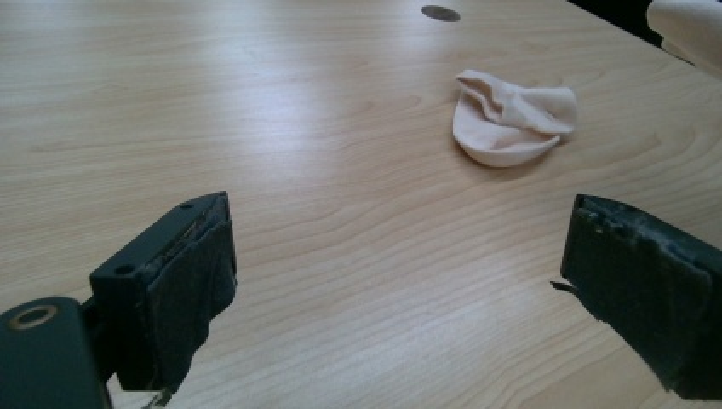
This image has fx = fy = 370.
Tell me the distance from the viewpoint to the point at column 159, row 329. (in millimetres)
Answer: 64 millimetres
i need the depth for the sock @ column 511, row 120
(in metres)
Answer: 0.264 metres
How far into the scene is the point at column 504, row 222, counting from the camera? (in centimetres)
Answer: 21.7 centimetres
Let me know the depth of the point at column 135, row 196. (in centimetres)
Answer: 19.3 centimetres
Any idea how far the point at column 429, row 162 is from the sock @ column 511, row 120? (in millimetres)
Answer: 73 millimetres
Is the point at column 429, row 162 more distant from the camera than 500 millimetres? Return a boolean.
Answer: false
